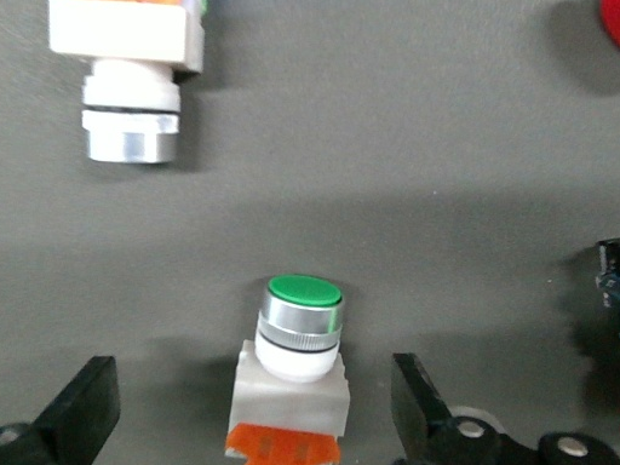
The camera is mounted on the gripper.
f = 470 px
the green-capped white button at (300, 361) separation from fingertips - 2.6 centimetres
